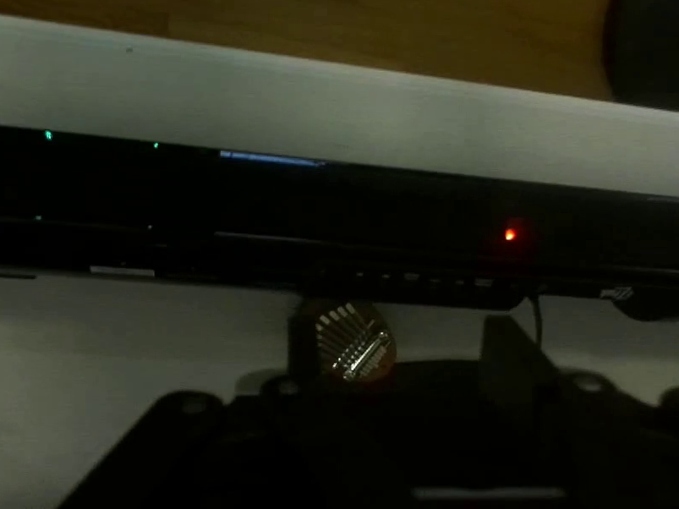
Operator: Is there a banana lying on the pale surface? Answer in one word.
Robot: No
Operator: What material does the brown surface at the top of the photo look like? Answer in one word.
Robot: Wood
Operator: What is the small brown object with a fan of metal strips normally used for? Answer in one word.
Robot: Music
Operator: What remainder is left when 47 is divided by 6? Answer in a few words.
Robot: A remainder of 5
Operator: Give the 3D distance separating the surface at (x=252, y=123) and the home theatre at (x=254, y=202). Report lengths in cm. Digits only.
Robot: 7.4
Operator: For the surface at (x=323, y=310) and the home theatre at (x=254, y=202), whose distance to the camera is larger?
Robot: surface at (x=323, y=310)
